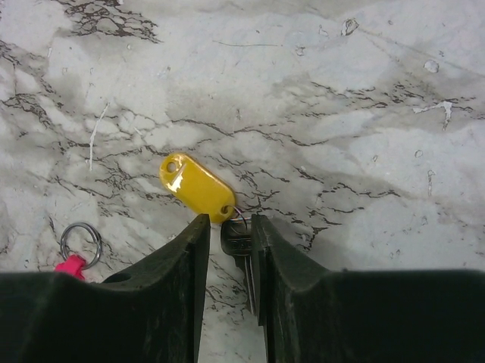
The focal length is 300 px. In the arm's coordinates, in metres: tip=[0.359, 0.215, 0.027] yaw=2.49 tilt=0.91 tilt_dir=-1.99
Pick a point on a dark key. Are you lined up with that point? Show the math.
Dark key: pixel (236, 240)
Where the gripper would land if it went straight down: (236, 217)
Gap right in the image ≈ 0.001 m
Gap up in the image ≈ -0.013 m
Image right, in the arm's axes = (cos(yaw), sin(yaw)) = (cos(2.49), sin(2.49)) = (-0.795, 0.606)
Image up, in the arm's axes = (-sin(yaw), cos(yaw)) = (-0.606, -0.795)
Move = gap right × image right + gap up × image up = 0.001 × (-0.795, 0.606) + (-0.013) × (-0.606, -0.795) = (0.007, 0.011) m
Goal = tip + move = (0.359, 0.215) + (0.007, 0.011) = (0.366, 0.226) m
Length of the move = √(0.007² + 0.011²) = 0.013 m
Lined up (within 0.02 m)? 0.013 < 0.02, so yes
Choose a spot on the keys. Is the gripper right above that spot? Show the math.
Keys: pixel (198, 190)
Where the gripper would land if it went straight down: (236, 217)
Gap right in the image ≈ -0.020 m
Gap up in the image ≈ 0.014 m
Image right, in the arm's axes = (cos(yaw), sin(yaw)) = (cos(2.49), sin(2.49)) = (-0.795, 0.606)
Image up, in the arm's axes = (-sin(yaw), cos(yaw)) = (-0.606, -0.795)
Move = gap right × image right + gap up × image up = -0.020 × (-0.795, 0.606) + 0.014 × (-0.606, -0.795) = (0.007, -0.023) m
Goal = tip + move = (0.359, 0.215) + (0.007, -0.023) = (0.366, 0.192) m
Length of the move = √(0.007² + (-0.023)²) = 0.024 m
Lined up (within 0.02 m)? 0.024 ≥ 0.02, so no
